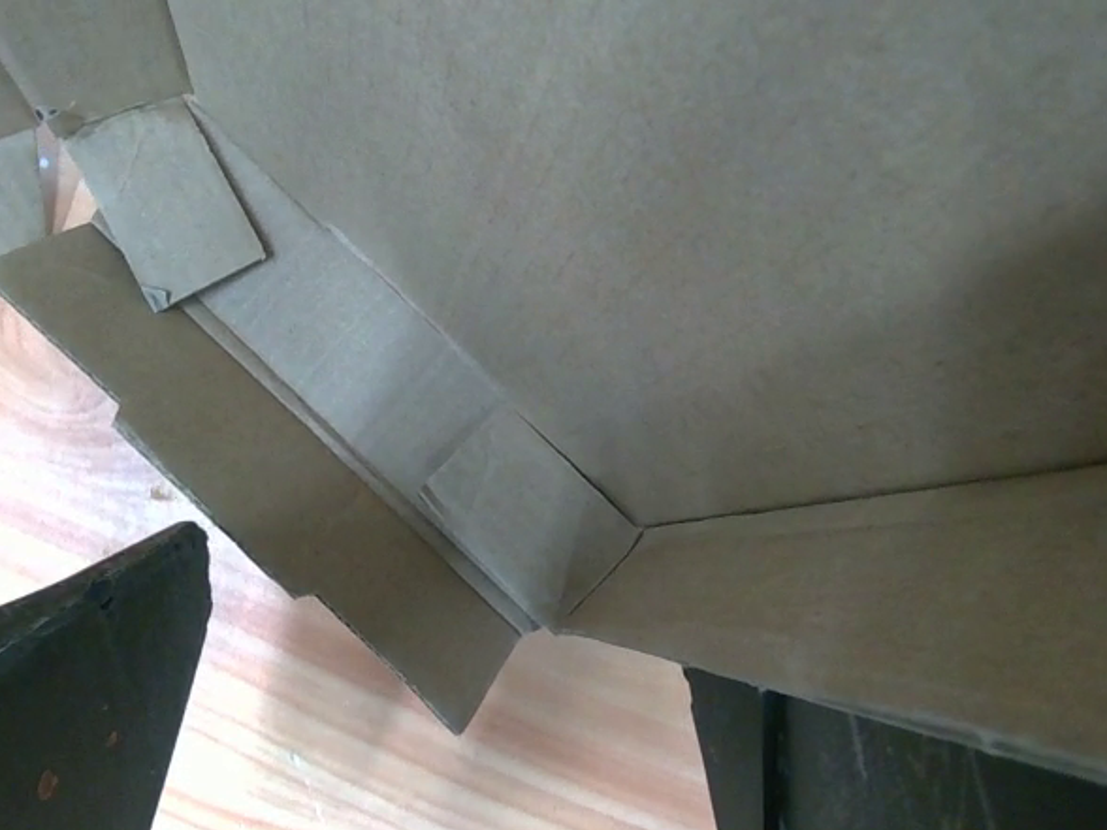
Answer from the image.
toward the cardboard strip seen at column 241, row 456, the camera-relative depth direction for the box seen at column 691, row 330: farther
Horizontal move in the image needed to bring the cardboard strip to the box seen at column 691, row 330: right.
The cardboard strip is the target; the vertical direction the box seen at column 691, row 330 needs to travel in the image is down.
